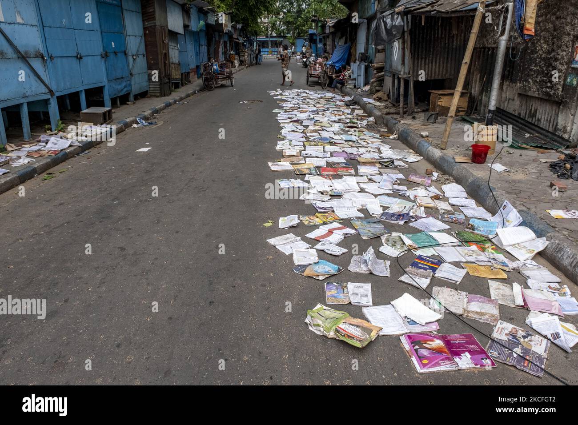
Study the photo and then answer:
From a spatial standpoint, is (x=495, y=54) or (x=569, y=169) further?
(x=495, y=54)

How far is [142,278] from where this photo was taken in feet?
9.80

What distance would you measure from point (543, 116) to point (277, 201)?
4732 mm

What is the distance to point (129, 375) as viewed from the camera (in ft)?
6.88

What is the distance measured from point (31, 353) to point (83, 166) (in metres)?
4.50

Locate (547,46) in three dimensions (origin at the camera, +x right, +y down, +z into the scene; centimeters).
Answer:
(398, -256, 591)

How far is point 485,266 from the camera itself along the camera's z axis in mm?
3252

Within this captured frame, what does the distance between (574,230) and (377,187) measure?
2.18 m

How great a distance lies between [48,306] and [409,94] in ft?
28.7

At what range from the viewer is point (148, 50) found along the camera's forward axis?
13180mm

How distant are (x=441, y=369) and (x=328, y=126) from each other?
24.3ft

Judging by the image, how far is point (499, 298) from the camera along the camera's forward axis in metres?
2.82

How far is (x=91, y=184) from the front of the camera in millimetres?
5199

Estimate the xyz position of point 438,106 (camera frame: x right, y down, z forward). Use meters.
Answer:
(3.32, -2.35, 8.53)

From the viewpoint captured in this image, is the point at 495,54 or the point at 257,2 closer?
the point at 495,54

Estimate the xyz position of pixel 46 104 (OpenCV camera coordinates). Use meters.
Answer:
(-4.95, -2.20, 7.82)

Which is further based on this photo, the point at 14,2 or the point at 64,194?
the point at 14,2

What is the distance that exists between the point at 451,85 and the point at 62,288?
955cm

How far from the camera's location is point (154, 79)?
13367 mm

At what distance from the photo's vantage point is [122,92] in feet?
36.4

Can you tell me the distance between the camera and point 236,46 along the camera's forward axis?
34500 millimetres
